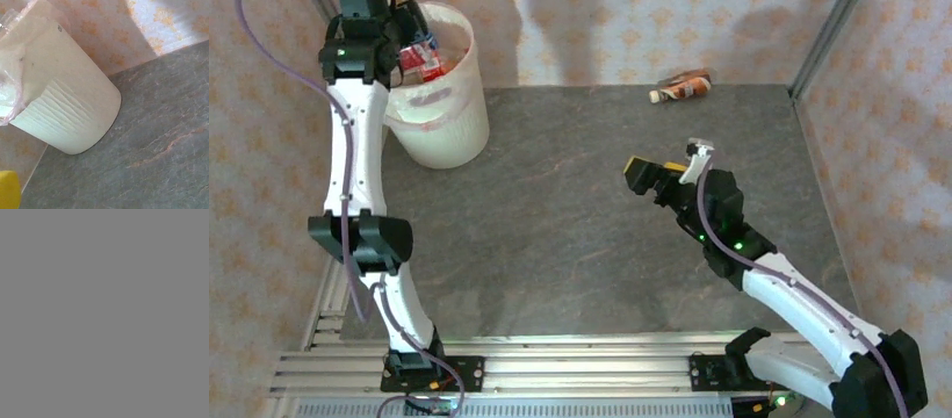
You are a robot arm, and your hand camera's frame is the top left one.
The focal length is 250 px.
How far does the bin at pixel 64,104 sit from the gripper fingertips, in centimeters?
44.9 cm
